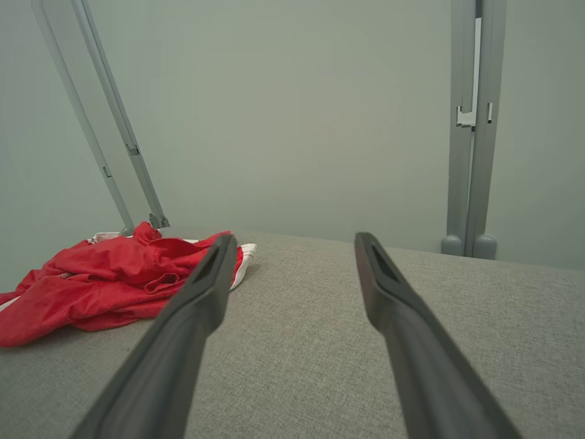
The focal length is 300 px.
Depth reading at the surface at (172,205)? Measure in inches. 37.7
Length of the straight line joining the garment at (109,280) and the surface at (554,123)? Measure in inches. 25.9
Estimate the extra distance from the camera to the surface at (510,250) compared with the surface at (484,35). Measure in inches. 4.8
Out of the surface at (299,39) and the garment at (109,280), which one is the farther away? surface at (299,39)
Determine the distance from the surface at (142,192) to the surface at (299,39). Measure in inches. 27.3
